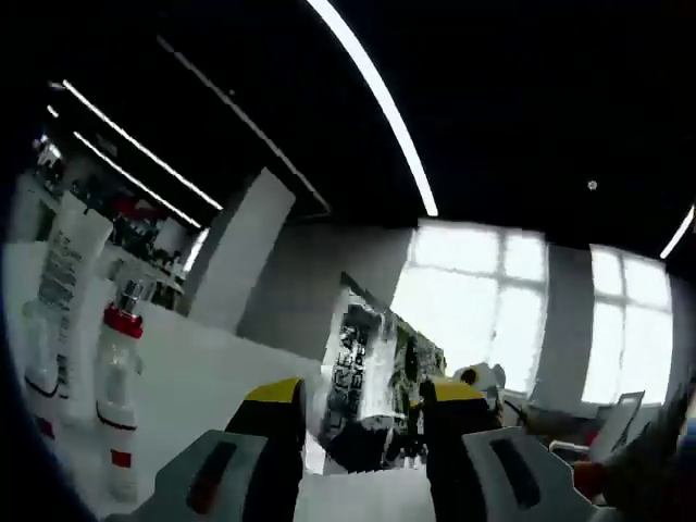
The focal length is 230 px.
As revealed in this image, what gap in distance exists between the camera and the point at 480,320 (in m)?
2.110

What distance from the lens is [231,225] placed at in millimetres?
2343

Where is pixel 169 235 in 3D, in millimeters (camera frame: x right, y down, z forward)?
(-3856, -808, 3454)

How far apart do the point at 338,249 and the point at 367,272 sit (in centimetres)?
61.7

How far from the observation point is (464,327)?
2.148 m

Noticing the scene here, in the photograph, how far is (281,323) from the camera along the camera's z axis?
3.057 meters

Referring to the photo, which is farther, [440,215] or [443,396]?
[440,215]

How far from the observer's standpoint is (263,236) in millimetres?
2761

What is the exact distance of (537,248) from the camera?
6.940ft

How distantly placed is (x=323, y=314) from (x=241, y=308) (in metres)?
1.051

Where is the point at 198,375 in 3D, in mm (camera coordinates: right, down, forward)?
(-317, 198, 342)

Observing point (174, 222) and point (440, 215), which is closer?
point (440, 215)

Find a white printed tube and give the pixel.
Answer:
(72, 266)

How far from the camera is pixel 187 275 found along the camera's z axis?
7.723 feet

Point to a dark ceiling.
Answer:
(222, 83)

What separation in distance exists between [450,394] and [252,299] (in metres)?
3.862

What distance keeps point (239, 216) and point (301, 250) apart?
4.139 feet

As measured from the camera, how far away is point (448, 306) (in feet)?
7.603

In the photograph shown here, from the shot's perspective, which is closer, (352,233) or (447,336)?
(447,336)
